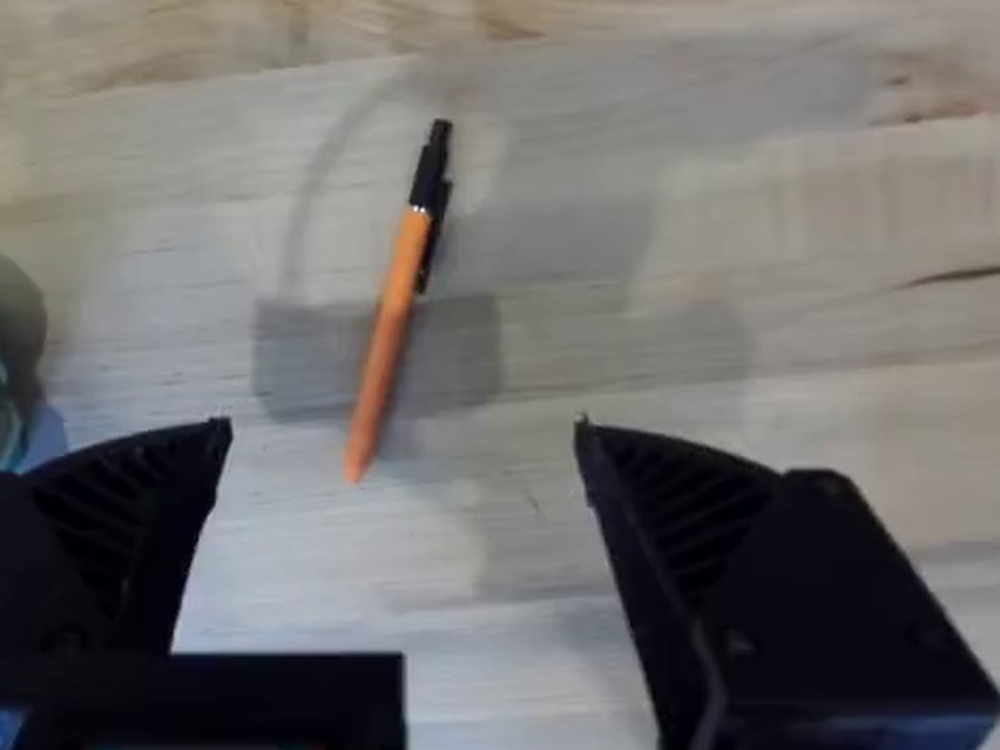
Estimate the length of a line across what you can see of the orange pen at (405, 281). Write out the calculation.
Physical size ≈ 14.5 cm
Edge pixels: (351, 481), (449, 124)
Apparent size = √((449 - 351)² + (481 - 124)²) = 370 px
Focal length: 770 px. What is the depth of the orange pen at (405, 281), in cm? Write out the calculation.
Distance = focal length · physical size / apparent size = 770 · 14.5 / 370 = 30.2 cm
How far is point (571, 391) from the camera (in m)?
0.31
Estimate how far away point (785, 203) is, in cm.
28.9
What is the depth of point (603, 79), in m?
0.28
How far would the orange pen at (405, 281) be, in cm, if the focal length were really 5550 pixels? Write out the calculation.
Distance = focal length · physical size / apparent size = 5550 · 14.5 / 370 = 217.5 cm
